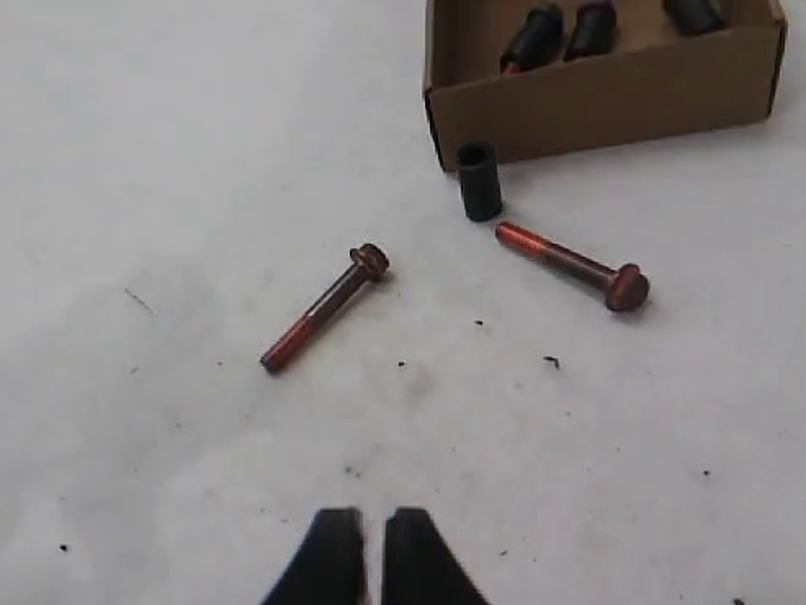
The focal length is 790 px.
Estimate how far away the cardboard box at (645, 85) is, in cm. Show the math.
Physical size ≈ 15.6 cm
Opposite edges: (424, 85), (775, 85)
Apparent size = 775 - 424 = 351 px
Distance from the camera = focal length × physical size / apparent size = 790 × 15.6 / 351 = 35.1 cm
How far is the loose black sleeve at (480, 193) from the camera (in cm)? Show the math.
Physical size ≈ 3.7 cm
Opposite edges: (474, 142), (484, 221)
Apparent size = √((484 - 474)² + (221 - 142)²) = 80 px
Distance from the camera = focal length × physical size / apparent size = 790 × 3.7 / 80 = 36.5 cm
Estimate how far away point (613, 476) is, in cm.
28.5
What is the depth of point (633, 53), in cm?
35.2
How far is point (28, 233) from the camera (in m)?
0.459
